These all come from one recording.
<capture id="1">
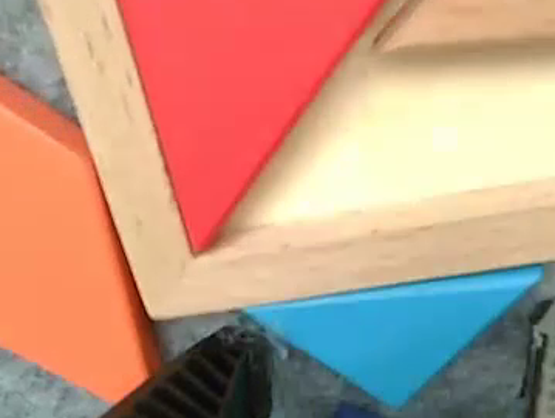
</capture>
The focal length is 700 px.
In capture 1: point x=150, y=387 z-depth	10.4 cm
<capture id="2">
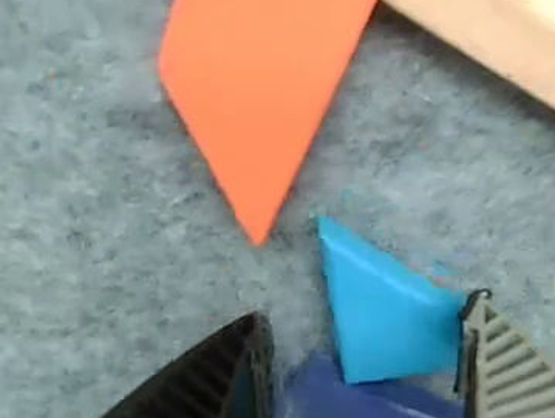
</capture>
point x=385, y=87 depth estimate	11.2 cm
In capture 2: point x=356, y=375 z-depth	13.0 cm
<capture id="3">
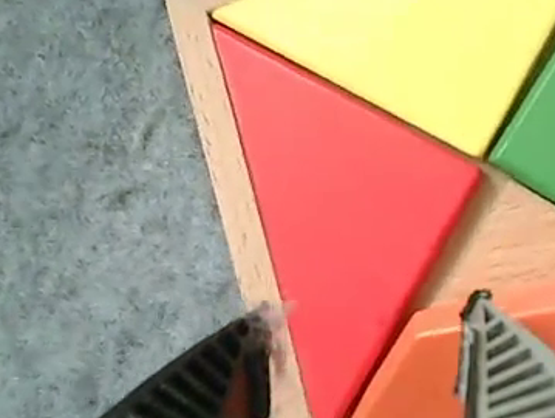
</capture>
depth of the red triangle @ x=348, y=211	15.0 cm
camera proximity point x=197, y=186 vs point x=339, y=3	point x=339, y=3
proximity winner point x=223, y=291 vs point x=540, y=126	point x=540, y=126
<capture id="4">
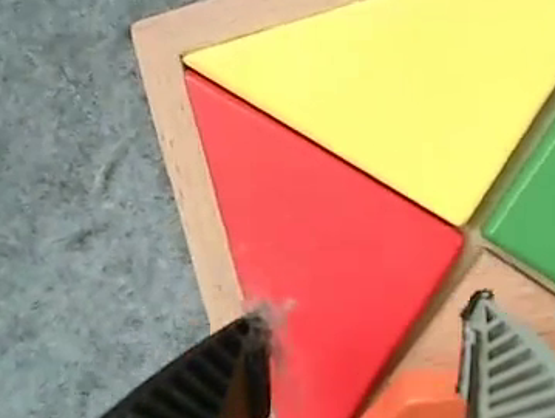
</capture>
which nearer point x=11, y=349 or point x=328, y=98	point x=328, y=98
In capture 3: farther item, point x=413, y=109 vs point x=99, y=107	point x=99, y=107
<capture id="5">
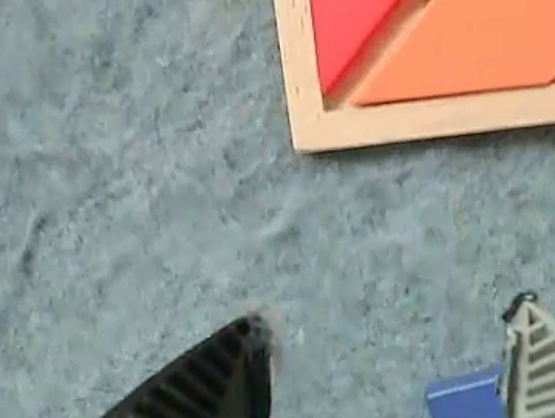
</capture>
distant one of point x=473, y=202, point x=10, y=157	point x=10, y=157
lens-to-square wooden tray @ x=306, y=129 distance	18.2 cm
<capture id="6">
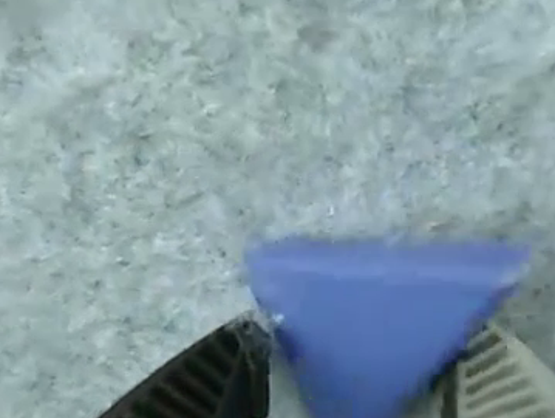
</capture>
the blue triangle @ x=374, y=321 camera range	10.5 cm
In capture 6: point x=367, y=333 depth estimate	10.6 cm
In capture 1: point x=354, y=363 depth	11.2 cm
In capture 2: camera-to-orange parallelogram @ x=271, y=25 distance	9.8 cm
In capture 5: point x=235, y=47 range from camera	19.2 cm
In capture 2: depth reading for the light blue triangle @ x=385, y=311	12.4 cm
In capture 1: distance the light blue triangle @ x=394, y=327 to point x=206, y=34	5.3 cm
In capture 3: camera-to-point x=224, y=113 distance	16.0 cm
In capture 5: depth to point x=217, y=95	19.6 cm
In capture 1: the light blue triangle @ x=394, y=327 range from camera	10.9 cm
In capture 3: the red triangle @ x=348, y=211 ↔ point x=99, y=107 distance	7.4 cm
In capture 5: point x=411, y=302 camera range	19.2 cm
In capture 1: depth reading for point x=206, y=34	8.8 cm
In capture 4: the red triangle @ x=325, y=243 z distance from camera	14.6 cm
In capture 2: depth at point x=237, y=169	10.9 cm
